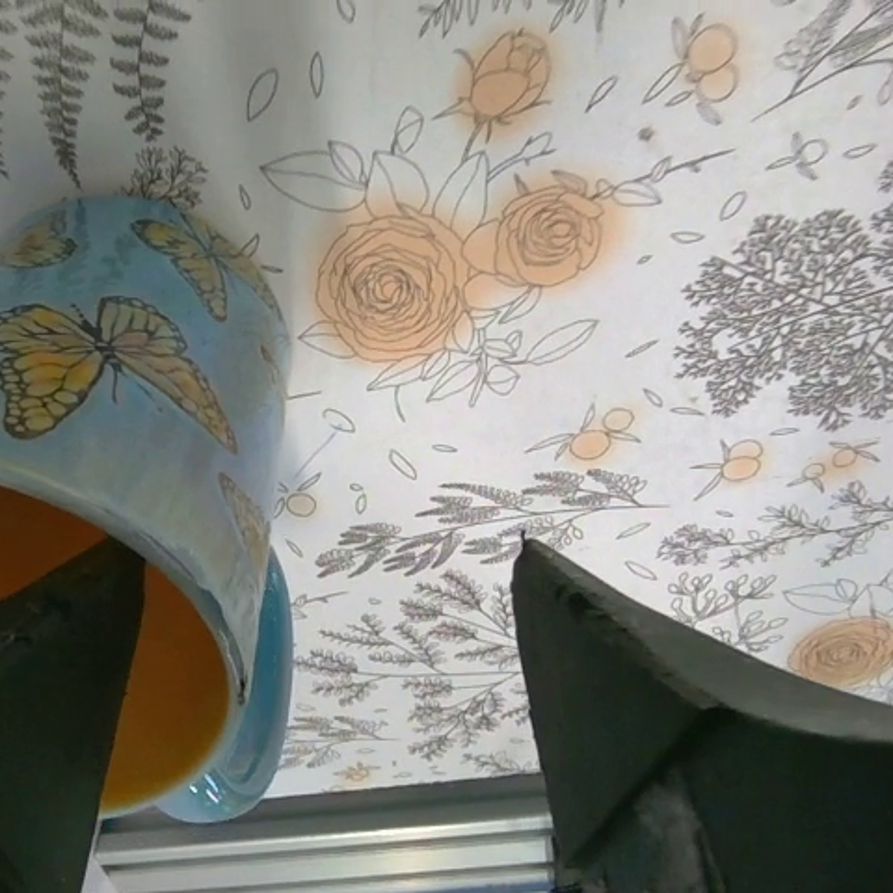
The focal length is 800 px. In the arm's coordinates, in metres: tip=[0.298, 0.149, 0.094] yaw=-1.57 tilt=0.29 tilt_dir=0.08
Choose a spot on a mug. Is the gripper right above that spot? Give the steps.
Mug: at (54, 419)
Going straight down, the gripper lands at: (334, 351)
Offset right in the image ~ -0.038 m
Offset up in the image ~ 0.038 m (measured parallel to the ground, though from here the point appears below the landing spot)
Image right, in the arm's axes = (cos(yaw), sin(yaw)) = (cos(-1.57), sin(-1.57)) = (0.001, -1.000)
Image up, in the arm's axes = (-sin(yaw), cos(yaw)) = (1.000, 0.001)
Move = offset right * image right + offset up * image up = -0.038 * (0.001, -1.000) + 0.038 * (1.000, 0.001) = (0.038, 0.038) m
New position = tip + move = (0.298, 0.149) + (0.038, 0.038) = (0.336, 0.187) m
Distance to move = sqrt(0.038**2 + 0.038**2) = 0.054 m
Lined up (within 0.02 m)? 0.054 >= 0.02, so no
